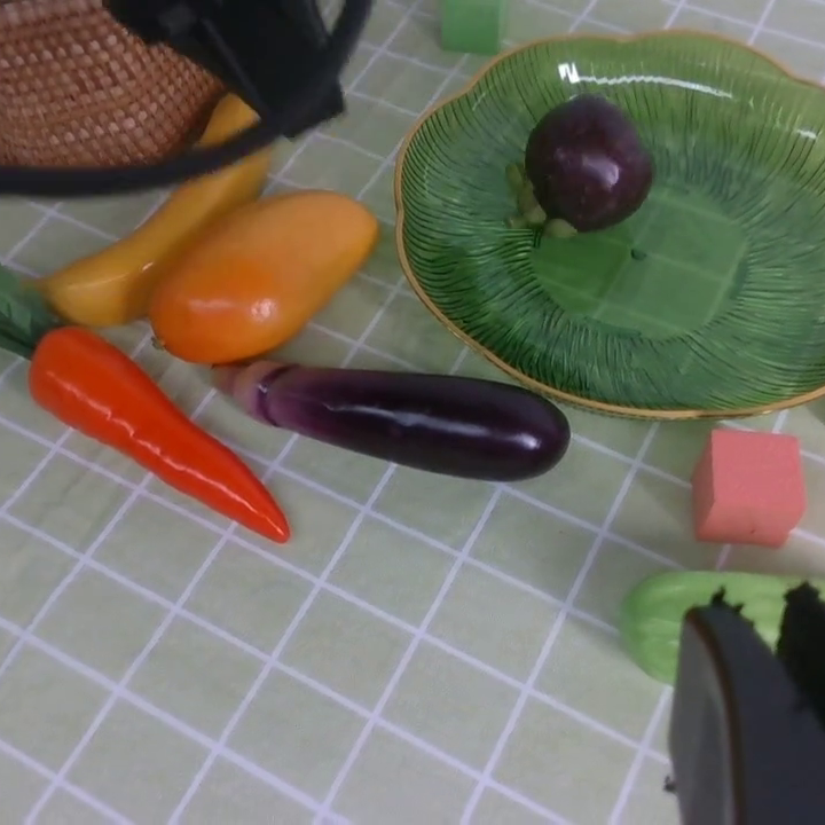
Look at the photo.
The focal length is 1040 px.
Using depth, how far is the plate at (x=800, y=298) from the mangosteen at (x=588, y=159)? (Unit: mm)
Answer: 130mm
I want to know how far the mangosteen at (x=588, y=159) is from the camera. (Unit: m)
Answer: 0.483m
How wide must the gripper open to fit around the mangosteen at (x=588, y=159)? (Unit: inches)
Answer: 2.1in
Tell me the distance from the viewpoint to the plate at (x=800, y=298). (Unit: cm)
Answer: 51.4cm
